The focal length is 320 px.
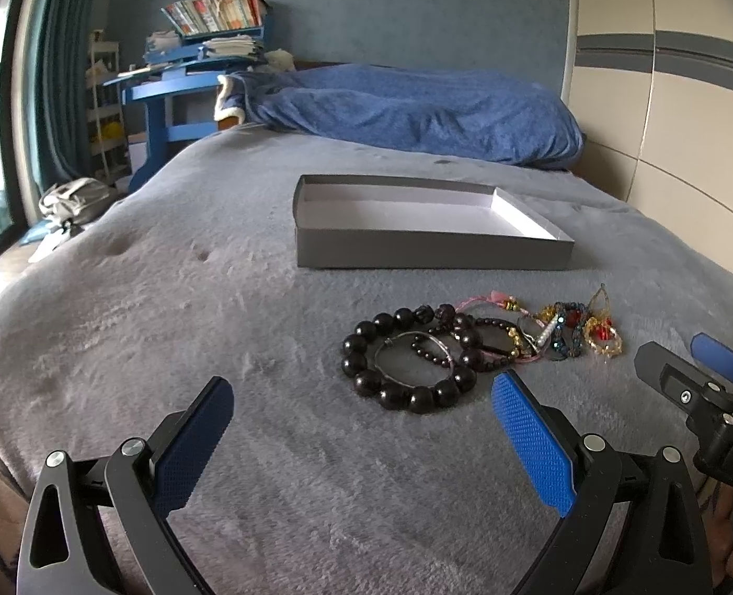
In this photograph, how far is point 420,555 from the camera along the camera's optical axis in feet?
0.306

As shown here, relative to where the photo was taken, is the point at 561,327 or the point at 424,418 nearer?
the point at 424,418

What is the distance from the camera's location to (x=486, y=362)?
0.189m

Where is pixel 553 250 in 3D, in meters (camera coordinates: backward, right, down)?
(-0.293, 0.195, -0.048)

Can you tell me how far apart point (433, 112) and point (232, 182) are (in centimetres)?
85.0

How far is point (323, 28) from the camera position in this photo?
4.414 ft

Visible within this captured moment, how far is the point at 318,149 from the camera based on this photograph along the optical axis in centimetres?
76.5

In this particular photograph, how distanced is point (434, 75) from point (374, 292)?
1327mm

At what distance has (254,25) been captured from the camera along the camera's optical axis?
1.178 m

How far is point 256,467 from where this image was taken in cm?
12.1

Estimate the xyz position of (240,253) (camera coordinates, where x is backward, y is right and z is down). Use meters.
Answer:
(-0.285, -0.119, -0.041)

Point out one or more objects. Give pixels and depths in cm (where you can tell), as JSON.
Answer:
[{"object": "blue duvet", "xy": [416, 115], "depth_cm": 99.3}, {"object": "black bead bracelet", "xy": [406, 361]}, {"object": "empty grey shallow box", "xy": [432, 254], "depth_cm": 27.4}]

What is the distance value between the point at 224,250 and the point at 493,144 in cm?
104.6

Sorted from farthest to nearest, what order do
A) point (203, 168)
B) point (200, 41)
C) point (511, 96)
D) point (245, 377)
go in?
point (200, 41), point (511, 96), point (203, 168), point (245, 377)

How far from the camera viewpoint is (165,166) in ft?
1.772

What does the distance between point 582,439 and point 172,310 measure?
241mm

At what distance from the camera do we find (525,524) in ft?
0.329

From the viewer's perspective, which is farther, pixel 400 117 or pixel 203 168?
pixel 400 117
